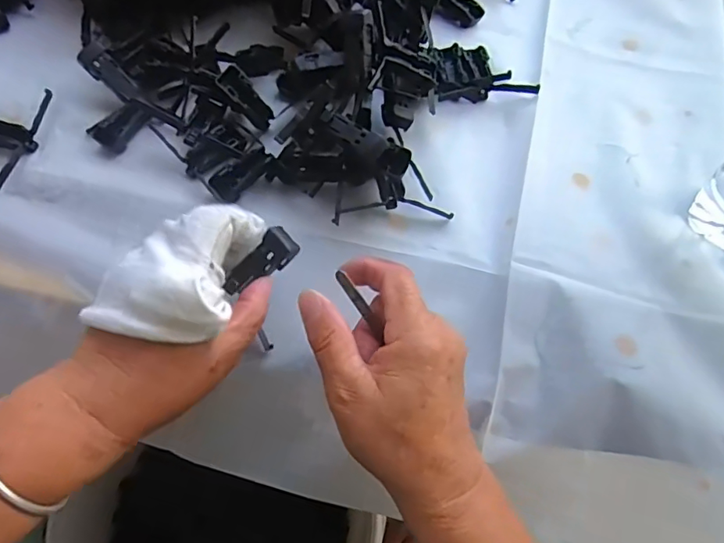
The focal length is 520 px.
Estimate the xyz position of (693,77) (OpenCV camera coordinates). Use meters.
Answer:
(0.282, -0.164, 0.448)

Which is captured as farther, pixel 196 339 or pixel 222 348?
pixel 222 348

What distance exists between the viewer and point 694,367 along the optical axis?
0.323 metres

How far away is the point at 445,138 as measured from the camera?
406mm

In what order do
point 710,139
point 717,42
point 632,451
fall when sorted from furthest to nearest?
1. point 717,42
2. point 710,139
3. point 632,451

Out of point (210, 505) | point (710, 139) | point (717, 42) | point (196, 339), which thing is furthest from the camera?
point (210, 505)

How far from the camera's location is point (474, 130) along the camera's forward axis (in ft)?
1.358

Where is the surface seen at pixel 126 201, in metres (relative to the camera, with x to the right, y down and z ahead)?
(-0.166, -0.048, 0.363)

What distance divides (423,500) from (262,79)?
332mm

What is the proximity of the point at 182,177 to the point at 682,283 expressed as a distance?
356mm

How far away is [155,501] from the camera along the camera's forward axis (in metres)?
0.560

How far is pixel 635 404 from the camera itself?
0.306 meters

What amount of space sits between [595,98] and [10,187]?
1.476 feet

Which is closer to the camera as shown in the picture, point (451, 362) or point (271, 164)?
point (451, 362)

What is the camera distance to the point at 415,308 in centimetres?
25.1

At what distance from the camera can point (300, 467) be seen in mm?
314

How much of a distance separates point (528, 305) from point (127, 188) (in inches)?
11.35

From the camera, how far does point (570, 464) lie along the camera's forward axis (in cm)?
30.6

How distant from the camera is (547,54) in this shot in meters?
0.449

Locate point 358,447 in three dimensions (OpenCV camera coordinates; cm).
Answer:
(-0.2, 8.4, 24.4)

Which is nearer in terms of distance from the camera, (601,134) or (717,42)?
(601,134)

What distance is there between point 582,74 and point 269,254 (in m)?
0.318

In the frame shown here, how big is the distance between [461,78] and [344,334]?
26.4cm
